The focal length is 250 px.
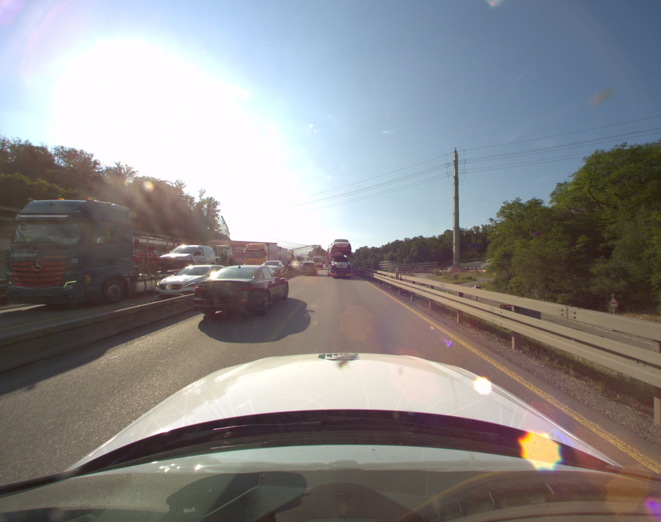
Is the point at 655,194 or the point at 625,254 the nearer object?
the point at 625,254

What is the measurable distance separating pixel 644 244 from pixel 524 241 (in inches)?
863

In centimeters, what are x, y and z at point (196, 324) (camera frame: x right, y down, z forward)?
(-339, 157, 607)

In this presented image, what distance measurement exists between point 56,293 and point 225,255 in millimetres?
14168

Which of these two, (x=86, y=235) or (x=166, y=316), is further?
(x=86, y=235)

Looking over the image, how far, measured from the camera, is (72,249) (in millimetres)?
8115

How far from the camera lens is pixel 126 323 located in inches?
217

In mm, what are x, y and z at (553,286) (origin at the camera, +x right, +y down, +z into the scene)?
(33880, 4093, 38343)

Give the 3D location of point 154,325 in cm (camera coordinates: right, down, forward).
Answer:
(-441, 158, 603)

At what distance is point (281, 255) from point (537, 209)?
6209 cm

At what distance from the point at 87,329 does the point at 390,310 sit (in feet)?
23.2

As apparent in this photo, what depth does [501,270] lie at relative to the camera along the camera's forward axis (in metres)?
56.3

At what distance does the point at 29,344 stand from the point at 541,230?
239ft

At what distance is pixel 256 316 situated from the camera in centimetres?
642

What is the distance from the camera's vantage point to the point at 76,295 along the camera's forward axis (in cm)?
810

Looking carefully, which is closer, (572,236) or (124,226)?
(124,226)

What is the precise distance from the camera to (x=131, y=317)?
572cm

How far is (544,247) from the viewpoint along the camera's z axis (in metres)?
42.1

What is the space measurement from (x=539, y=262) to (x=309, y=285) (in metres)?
43.6

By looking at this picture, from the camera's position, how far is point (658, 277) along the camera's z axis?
27.5 metres

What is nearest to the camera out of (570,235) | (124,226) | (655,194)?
(124,226)

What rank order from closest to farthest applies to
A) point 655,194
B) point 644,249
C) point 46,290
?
point 46,290 < point 644,249 < point 655,194

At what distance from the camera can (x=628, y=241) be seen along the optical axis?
3210 centimetres
